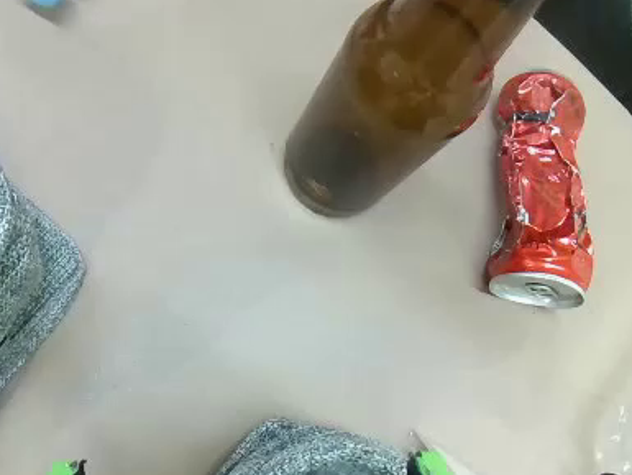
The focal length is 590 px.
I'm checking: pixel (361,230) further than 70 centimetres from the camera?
nope

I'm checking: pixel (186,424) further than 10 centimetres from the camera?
yep

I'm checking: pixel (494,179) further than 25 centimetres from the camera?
yep

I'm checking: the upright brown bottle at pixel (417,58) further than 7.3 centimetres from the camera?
yep

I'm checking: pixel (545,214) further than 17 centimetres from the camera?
yep

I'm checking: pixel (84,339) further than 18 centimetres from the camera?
yep

